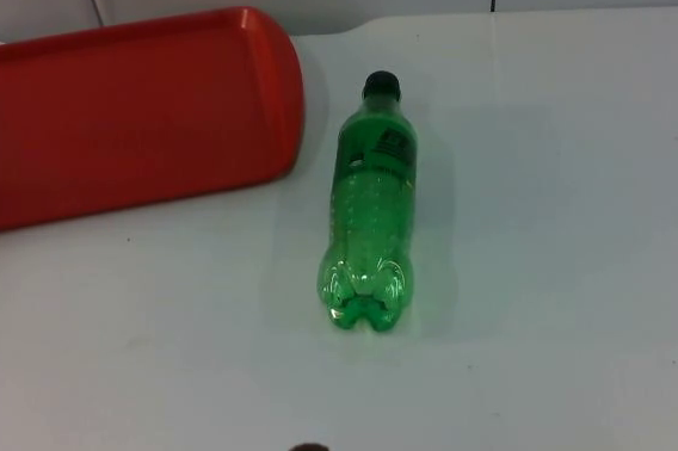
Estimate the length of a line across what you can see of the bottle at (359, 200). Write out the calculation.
Physical size ≈ 5.7 cm
Opposite edges: (330, 200), (413, 202)
Size in the image = √((413 − 330)² + (202 − 200)²) = 83 px
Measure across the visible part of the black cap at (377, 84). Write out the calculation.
Physical size ≈ 2.9 cm
Opposite edges: (365, 83), (399, 86)
Size in the image = √((399 − 365)² + (86 − 83)²) = 34 px
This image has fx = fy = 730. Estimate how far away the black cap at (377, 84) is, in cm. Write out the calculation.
Depth = focal length × physical size ÷ size in the image = 730 × 2.9 ÷ 34 = 62.3 cm
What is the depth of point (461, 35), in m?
0.71
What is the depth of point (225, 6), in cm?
73.5
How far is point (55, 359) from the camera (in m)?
0.48
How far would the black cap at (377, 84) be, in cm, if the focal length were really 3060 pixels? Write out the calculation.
Depth = focal length × physical size ÷ size in the image = 3060 × 2.9 ÷ 34 = 261.0 cm
